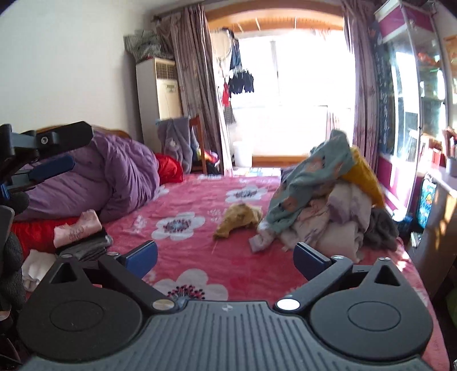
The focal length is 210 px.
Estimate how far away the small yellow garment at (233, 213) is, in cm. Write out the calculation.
Physical size: about 10.0 cm
Edge pixels: (230, 205), (239, 228)
Apparent size = sqrt((239 - 230)^2 + (228 - 205)^2) = 25 px
Distance = focal length * physical size / apparent size = 210 * 10.0 / 25 = 84.0 cm
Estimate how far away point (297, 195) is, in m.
0.680
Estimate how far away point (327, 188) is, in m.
0.647
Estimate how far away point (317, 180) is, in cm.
63.0
